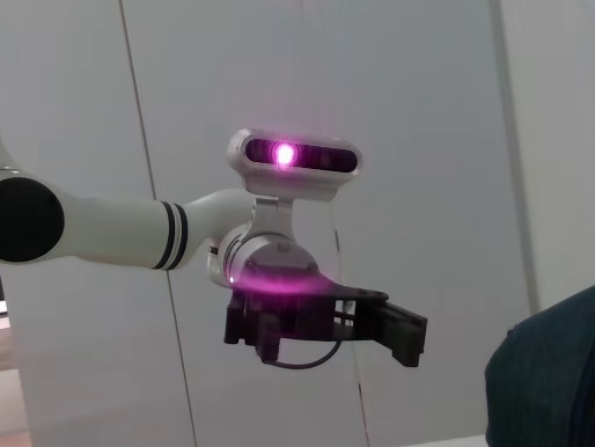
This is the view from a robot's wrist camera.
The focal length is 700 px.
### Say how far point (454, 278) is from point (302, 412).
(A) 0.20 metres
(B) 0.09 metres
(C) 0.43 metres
C

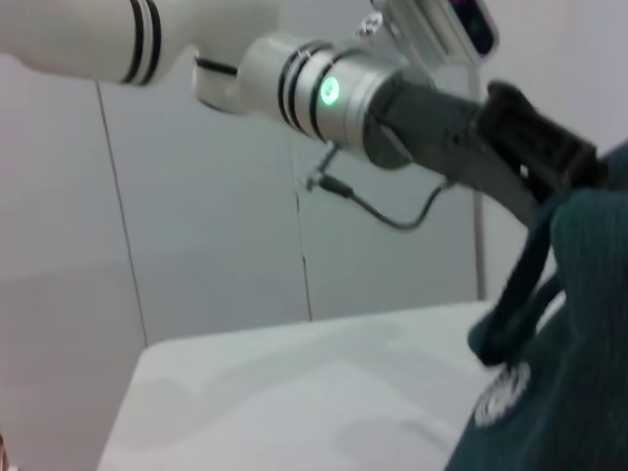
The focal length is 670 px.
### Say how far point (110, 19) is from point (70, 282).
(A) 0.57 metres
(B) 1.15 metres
B

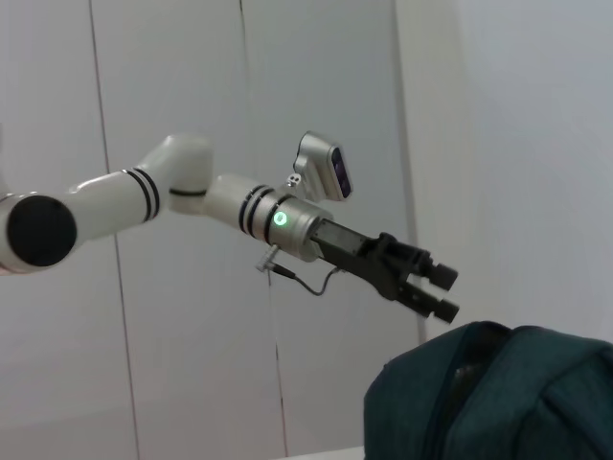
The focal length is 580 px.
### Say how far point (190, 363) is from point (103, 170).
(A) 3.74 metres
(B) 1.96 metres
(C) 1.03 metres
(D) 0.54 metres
D

